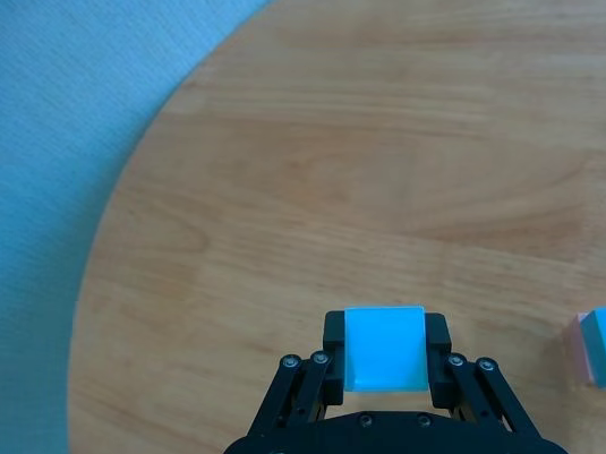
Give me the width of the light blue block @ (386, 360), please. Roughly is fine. Roughly 28 mm.
